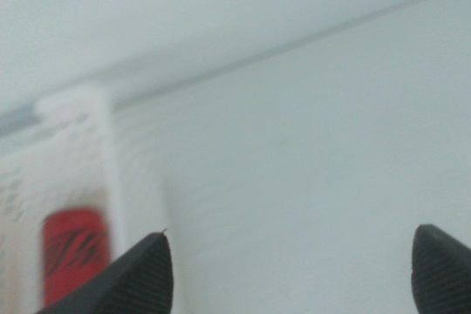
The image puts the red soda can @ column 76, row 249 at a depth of 36 centimeters.
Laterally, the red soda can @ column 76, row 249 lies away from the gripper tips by 18 centimeters left.
